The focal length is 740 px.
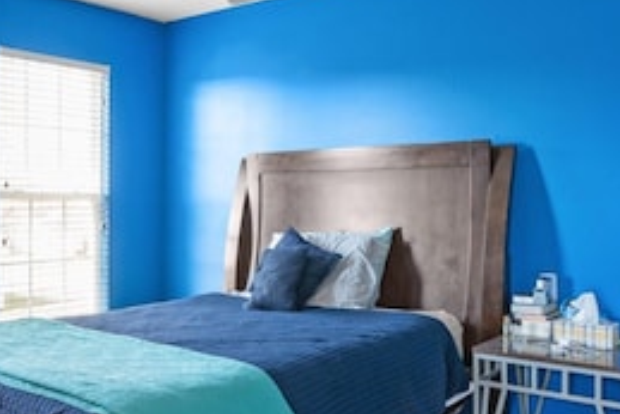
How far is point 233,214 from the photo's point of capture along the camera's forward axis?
4.92 metres

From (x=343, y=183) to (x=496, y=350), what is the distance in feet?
4.88

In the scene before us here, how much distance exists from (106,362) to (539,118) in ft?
8.16

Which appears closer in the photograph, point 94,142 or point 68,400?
point 68,400

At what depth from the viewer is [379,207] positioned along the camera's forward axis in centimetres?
428

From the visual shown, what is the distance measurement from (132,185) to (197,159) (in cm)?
50

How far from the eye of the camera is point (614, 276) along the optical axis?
362cm

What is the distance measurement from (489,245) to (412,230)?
18.0 inches

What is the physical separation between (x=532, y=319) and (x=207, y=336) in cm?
151

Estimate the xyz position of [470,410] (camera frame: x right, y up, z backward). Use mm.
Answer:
(803, -1024, -3797)

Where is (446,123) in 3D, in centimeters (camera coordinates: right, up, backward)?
(76, 47, -414)

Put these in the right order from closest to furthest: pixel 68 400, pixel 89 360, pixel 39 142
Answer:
pixel 68 400, pixel 89 360, pixel 39 142

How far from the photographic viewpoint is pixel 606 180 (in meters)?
3.64

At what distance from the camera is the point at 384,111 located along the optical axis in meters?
4.37

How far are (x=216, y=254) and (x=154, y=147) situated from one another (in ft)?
3.15

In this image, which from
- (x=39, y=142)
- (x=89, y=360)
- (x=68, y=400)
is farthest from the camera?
(x=39, y=142)

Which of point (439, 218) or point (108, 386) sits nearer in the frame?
point (108, 386)

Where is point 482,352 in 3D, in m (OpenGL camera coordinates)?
(0.76, -0.65, -3.34)

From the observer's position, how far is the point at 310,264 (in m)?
3.95

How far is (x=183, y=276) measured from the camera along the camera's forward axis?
5381mm

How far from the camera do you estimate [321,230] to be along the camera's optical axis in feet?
14.7

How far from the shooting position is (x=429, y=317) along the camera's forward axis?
12.2 ft

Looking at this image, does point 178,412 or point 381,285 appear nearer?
point 178,412
